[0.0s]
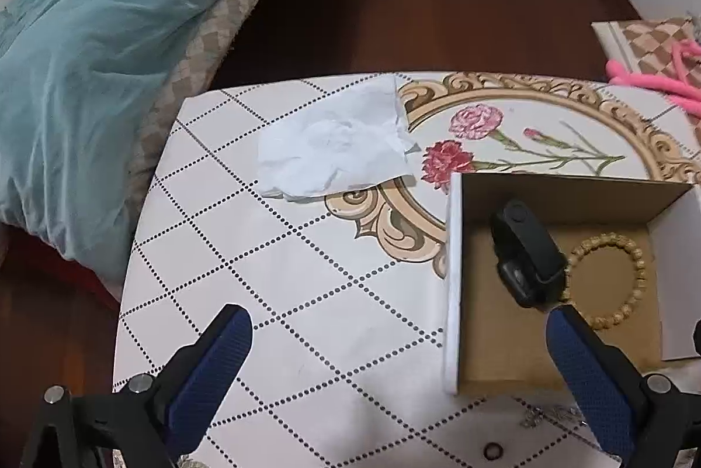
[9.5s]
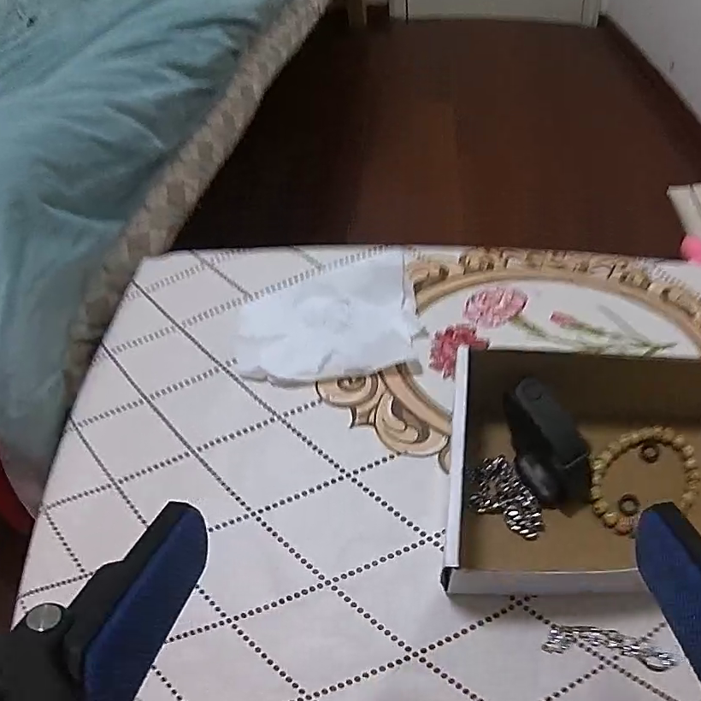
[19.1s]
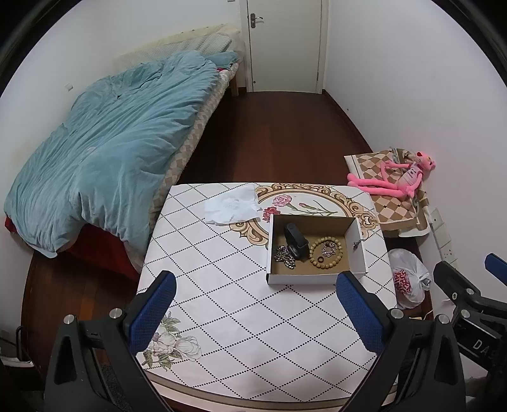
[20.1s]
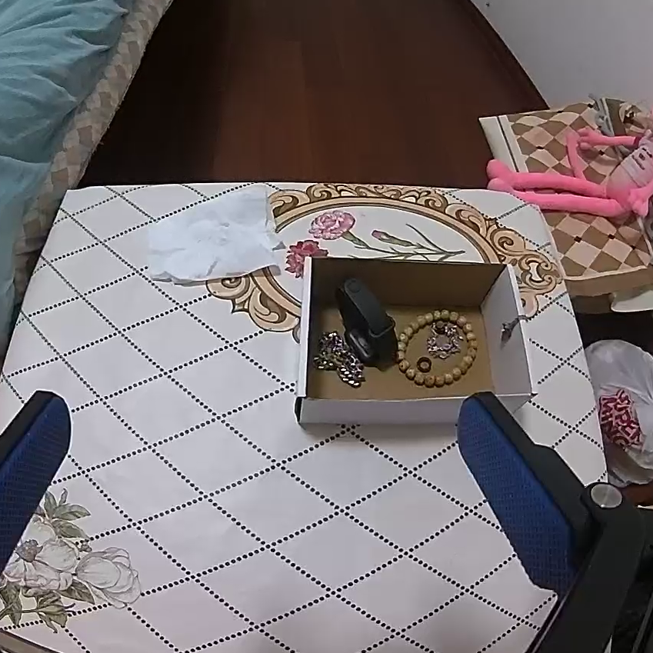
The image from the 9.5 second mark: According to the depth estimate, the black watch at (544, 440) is 27.0 cm from the camera.
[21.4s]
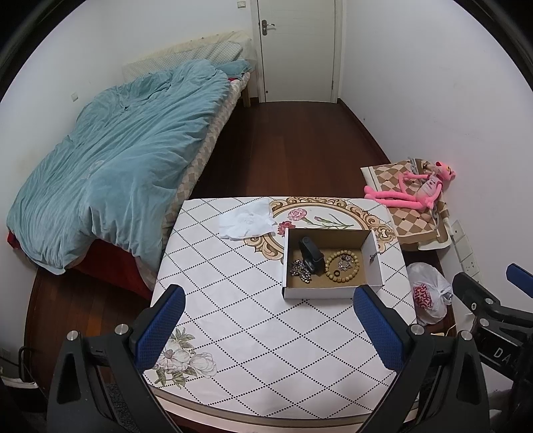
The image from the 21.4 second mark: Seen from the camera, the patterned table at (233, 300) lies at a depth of 37.5 cm.
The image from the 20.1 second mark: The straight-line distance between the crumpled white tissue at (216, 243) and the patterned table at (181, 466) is 21.6 cm.
